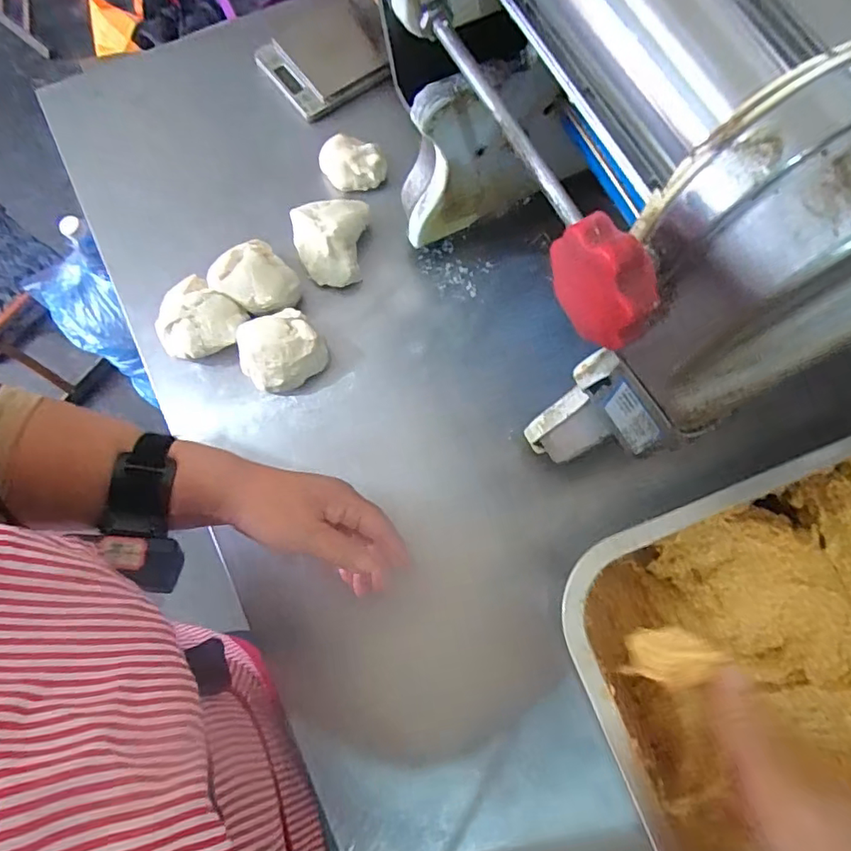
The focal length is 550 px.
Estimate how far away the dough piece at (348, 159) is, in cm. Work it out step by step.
Edge pixels: (318, 164), (387, 164)
True size ≈ 7.0 cm
Size in the image = 387 - 318 = 69 px
Distance from the camera = focal length * true size / size in the image = 550 * 7.0 / 69 = 55.8 cm
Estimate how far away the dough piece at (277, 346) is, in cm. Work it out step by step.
Edge pixels: (240, 366), (324, 340)
True size ≈ 7.9 cm
Size in the image = sqrt((324 - 240)^2 + (366 - 340)^2) = 88 px
Distance from the camera = focal length * true size / size in the image = 550 * 7.9 / 88 = 49.4 cm
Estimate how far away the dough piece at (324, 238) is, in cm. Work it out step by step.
Edge pixels: (334, 198), (334, 288)
True size ≈ 8.6 cm
Size in the image = 288 - 198 = 90 px
Distance from the camera = focal length * true size / size in the image = 550 * 8.6 / 90 = 52.6 cm
